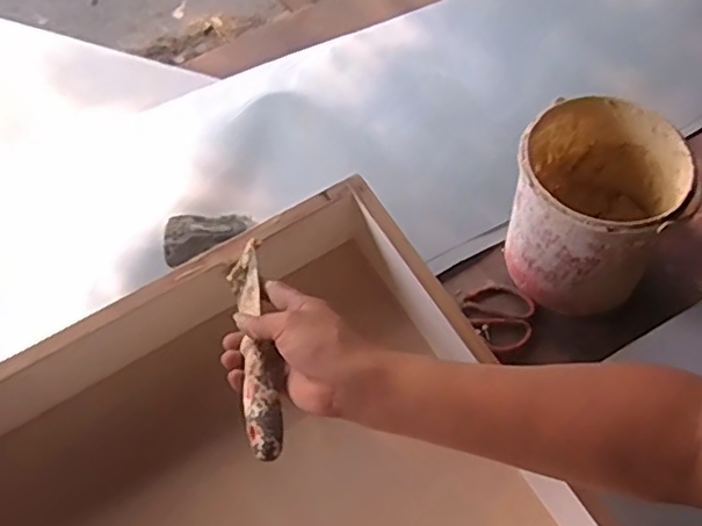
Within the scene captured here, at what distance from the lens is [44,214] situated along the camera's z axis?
2.946ft

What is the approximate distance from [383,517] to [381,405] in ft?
0.629

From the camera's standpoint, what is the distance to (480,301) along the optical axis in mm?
805

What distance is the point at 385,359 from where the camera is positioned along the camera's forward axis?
48.9 centimetres

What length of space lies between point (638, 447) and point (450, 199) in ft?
1.710

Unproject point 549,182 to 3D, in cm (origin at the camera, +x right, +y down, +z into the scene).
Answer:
(25.4, -10.2, 83.1)

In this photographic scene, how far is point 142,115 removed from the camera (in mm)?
997

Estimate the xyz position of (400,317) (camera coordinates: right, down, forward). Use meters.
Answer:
(0.055, 0.058, 0.711)

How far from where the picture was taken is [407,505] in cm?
62.3

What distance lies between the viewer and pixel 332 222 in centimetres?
65.4

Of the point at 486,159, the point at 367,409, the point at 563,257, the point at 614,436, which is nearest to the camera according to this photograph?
the point at 614,436

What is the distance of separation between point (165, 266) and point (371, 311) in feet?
0.833

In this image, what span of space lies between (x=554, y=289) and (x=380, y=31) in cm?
56.4

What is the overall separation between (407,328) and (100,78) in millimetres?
666

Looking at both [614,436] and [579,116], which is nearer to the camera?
[614,436]

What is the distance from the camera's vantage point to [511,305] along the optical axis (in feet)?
2.605

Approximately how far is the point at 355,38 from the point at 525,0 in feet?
0.967

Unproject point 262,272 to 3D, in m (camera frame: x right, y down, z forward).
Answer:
(-0.076, 0.009, 0.608)

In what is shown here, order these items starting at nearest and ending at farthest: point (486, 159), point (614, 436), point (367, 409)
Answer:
point (614, 436), point (367, 409), point (486, 159)

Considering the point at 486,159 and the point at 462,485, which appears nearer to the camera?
the point at 462,485

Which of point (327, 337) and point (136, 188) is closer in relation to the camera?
point (327, 337)

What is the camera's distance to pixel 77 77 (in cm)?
106.9

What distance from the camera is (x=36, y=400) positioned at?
2.056 feet
